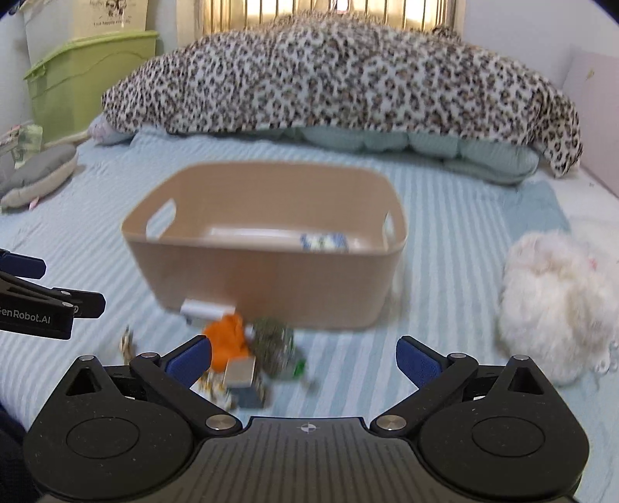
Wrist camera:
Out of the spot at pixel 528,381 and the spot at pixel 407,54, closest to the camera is the spot at pixel 528,381.
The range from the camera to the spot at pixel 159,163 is sixty-five centimetres.
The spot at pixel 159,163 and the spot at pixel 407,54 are sixty-nine centimetres apart.
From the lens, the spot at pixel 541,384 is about six centimetres away.
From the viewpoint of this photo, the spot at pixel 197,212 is forty-two centimetres away.
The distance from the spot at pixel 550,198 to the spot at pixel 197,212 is seventy-seven centimetres.
